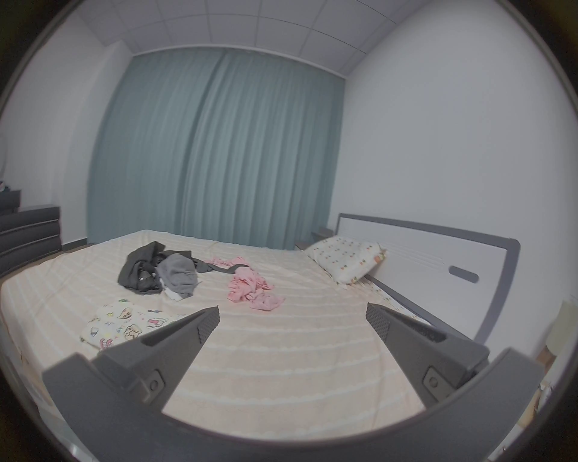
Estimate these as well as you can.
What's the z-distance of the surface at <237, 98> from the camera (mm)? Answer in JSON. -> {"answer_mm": 1429}
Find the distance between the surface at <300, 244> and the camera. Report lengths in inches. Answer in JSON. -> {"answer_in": 75.4}
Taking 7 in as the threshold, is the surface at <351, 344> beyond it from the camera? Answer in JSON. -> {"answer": true}
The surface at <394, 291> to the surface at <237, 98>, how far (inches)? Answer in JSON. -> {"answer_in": 93.4}
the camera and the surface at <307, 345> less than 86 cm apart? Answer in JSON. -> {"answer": true}
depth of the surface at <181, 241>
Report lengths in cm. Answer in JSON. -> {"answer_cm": 114.2}
